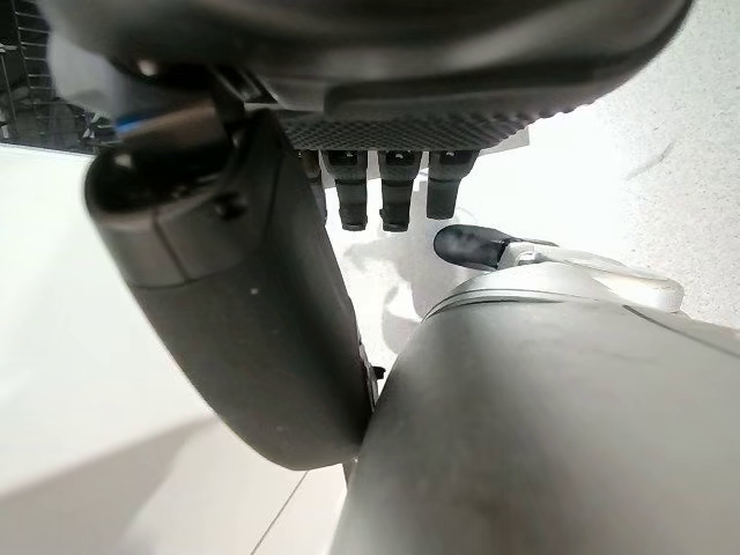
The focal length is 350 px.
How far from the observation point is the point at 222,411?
71 mm

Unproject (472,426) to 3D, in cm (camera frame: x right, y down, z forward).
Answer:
(2.1, 2.7, 7.0)

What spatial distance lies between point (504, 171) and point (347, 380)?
63.8 cm

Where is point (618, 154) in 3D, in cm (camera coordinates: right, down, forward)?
(42.0, -22.7, 58.0)

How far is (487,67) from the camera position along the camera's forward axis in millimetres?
51

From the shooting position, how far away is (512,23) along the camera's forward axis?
0.044 meters

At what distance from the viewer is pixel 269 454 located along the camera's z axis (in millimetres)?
80

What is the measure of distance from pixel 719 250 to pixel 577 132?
30.2cm

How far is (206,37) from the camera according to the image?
43mm

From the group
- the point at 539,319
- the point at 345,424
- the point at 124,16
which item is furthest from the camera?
the point at 539,319

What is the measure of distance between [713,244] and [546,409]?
73.5 cm

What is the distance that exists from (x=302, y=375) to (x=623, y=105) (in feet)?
2.430

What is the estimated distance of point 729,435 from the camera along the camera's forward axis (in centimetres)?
6.4

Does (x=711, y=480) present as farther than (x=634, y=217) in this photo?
No

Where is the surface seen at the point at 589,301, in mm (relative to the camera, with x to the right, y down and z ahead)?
(94, 5, 147)

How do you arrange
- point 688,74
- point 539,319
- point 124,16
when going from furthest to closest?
point 688,74
point 539,319
point 124,16

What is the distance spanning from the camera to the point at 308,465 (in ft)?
0.278

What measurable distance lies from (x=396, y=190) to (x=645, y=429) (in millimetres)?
125

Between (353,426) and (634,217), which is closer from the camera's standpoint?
(353,426)

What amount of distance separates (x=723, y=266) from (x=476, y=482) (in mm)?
763

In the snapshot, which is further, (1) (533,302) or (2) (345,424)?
(1) (533,302)

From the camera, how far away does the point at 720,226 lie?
56.1 centimetres

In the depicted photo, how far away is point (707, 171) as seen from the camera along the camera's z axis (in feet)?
1.831
